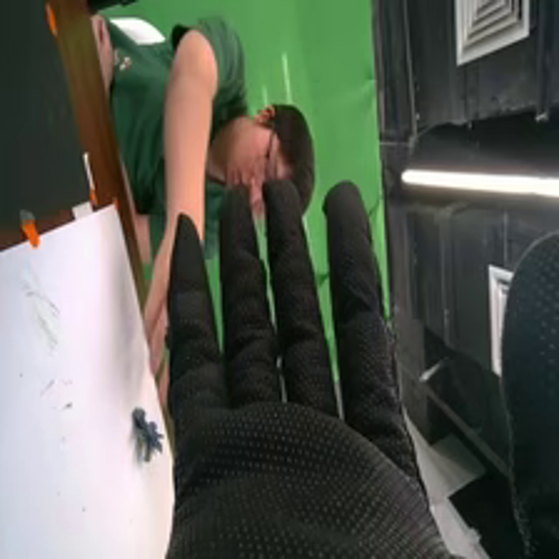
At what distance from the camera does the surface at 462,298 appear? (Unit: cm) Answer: 261.7 cm
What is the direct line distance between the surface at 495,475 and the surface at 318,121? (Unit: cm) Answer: 331.5 cm
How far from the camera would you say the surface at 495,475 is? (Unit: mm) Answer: 3206 mm
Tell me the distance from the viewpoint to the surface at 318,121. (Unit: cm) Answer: 151.9 cm
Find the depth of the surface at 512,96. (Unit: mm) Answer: 1921 mm
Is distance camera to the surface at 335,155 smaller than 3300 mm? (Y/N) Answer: Y
